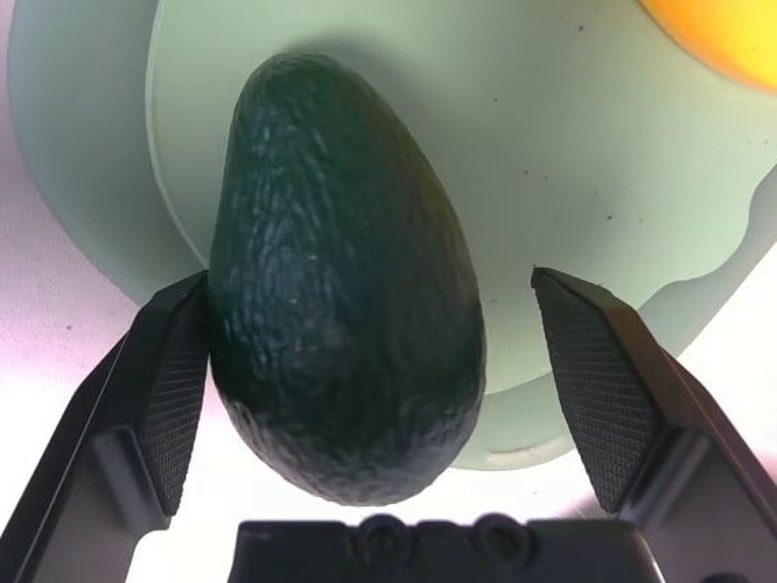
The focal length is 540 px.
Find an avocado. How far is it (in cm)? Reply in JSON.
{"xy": [350, 333], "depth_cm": 9.6}
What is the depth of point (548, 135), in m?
0.145
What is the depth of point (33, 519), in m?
0.066
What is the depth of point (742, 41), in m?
0.131
